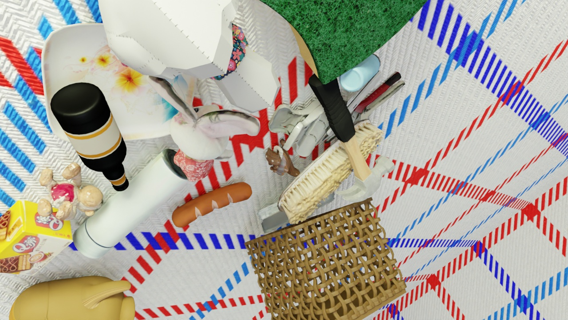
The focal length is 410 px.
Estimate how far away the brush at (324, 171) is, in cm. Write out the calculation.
Opposite edges: (374, 126), (286, 214)
Actual span parallel to the image plane ≈ 25.8 cm
Apparent span = √((374 - 286)² + (214 - 126)²) = 124 px
Depth = focal length × actual span / apparent span = 410 × 25.8 / 124 = 85.3 cm
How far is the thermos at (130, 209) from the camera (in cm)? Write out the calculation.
Opposite edges: (79, 251), (176, 165)
Actual span parallel to the image plane ≈ 21.7 cm
Apparent span = √((176 - 79)² + (251 - 165)²) = 130 px
Depth = focal length × actual span / apparent span = 410 × 21.7 / 130 = 68.4 cm
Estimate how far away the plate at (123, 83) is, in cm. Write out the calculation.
Opposite edges: (43, 81), (195, 81)
Actual span parallel to the image plane ≈ 20.0 cm
Apparent span = 195 - 43 = 152 px
Depth = focal length × actual span / apparent span = 410 × 20.0 / 152 = 53.9 cm
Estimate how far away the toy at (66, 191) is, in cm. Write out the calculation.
Opposite edges: (38, 202), (102, 202)
Actual span parallel to the image plane ≈ 9.7 cm
Apparent span = 102 - 38 = 64 px
Depth = focal length × actual span / apparent span = 410 × 9.7 / 64 = 62.1 cm
